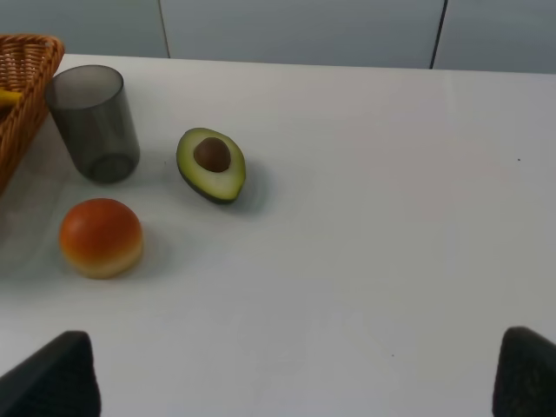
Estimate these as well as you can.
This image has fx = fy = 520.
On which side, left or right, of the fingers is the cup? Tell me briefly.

For alignment with the cup, the direction of travel is left.

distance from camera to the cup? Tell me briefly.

The z-distance from the camera to the cup is 36.0 centimetres.

